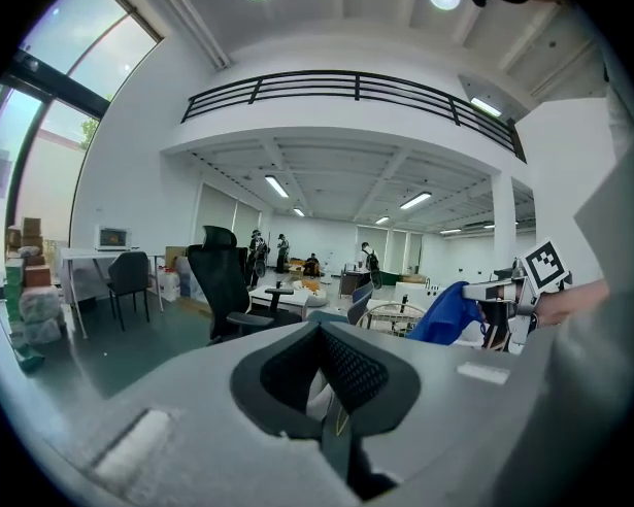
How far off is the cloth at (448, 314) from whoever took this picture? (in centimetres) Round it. I'd say 21 cm.
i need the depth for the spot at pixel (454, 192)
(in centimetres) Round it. Roughly 253 cm from the viewpoint.
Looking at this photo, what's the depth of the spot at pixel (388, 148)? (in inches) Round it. About 73 in from the camera.
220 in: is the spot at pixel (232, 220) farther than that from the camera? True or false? false
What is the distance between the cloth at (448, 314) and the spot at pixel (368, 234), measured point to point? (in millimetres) They're about 5487 mm apart.
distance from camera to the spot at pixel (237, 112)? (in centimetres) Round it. About 145 cm from the camera.
